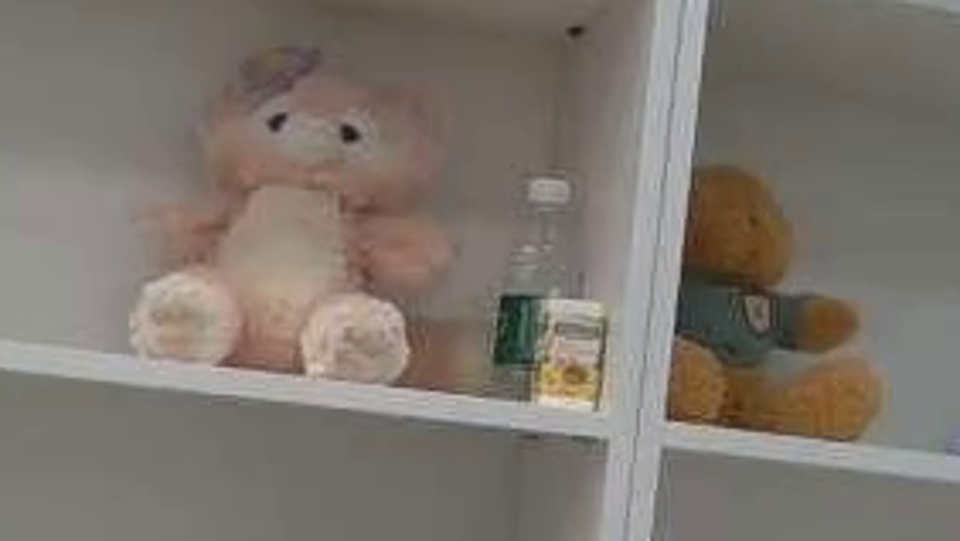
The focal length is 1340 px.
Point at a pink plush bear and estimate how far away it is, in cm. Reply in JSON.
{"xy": [291, 263], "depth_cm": 99.3}
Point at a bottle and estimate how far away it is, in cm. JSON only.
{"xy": [542, 273], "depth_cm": 102.3}
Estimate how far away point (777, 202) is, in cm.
120.7
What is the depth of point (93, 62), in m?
1.105
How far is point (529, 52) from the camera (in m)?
1.164
